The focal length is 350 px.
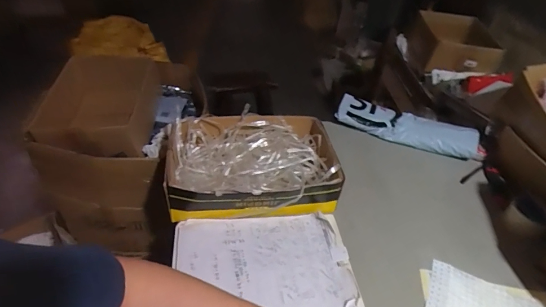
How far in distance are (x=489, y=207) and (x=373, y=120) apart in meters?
0.368

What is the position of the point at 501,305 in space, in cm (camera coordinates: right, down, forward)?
(40.9, 27.2, 61.9)

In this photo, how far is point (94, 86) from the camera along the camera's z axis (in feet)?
3.497

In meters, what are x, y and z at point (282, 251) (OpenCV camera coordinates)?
(0.019, 0.188, 0.663)

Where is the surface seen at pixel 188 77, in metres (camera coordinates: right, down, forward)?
(-0.286, -0.257, 1.164)

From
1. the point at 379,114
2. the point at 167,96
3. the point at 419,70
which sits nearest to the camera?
the point at 379,114

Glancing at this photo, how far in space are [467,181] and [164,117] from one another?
0.858 metres

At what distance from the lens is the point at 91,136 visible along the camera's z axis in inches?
33.51

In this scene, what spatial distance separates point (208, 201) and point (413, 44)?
3.991 ft

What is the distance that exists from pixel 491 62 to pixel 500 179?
1.884ft

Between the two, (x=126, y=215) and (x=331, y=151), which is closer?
(x=331, y=151)

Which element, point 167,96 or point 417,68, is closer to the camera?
point 167,96

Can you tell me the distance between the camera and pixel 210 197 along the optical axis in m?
0.652

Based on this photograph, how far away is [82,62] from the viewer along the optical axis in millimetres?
1042

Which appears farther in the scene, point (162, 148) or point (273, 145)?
point (162, 148)

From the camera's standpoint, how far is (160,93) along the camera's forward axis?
45.51 inches

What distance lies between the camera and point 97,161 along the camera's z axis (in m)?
0.815

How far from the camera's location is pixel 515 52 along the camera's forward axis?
4.549ft

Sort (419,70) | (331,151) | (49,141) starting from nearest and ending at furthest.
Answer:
(331,151) < (49,141) < (419,70)

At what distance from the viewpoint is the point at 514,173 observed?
846mm

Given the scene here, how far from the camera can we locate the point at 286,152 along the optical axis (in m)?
0.754

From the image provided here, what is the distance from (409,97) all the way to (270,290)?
111.8 cm

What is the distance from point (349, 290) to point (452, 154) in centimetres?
52.9
